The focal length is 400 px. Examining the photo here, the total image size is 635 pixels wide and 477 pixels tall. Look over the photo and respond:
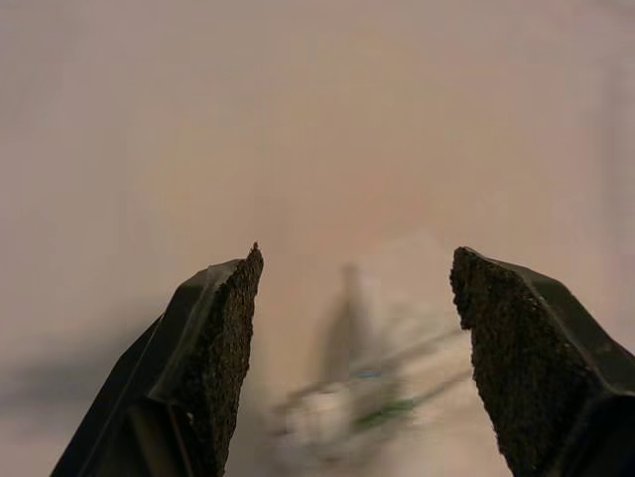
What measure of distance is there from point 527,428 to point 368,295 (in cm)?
9.3

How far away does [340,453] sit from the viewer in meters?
0.122

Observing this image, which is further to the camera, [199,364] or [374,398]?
[374,398]

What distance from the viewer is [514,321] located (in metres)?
0.075

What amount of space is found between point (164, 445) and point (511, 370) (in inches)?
2.43

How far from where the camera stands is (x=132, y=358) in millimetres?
66

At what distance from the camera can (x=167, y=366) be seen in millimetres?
62

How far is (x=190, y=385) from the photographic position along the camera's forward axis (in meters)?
0.062

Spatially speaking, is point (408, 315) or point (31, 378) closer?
point (31, 378)

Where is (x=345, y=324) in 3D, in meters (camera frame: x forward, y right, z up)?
(0.152, 0.011, -0.035)

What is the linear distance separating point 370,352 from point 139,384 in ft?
0.327

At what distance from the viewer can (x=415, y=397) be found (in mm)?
138

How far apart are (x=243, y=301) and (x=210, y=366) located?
2.5 cm

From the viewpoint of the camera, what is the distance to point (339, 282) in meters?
0.163

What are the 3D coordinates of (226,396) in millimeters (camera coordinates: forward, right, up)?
(76, -17, -31)

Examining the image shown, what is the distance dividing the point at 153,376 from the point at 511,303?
0.065 metres

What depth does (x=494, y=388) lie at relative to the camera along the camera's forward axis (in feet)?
0.266

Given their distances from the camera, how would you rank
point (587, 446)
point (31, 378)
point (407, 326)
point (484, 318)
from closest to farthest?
point (587, 446) < point (484, 318) < point (31, 378) < point (407, 326)

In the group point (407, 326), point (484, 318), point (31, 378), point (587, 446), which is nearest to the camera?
point (587, 446)

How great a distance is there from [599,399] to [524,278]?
25 mm

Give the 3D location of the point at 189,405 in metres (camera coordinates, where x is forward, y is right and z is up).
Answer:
(0.061, -0.019, -0.026)

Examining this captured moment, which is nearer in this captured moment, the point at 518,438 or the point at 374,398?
the point at 518,438

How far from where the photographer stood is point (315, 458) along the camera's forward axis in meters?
0.118
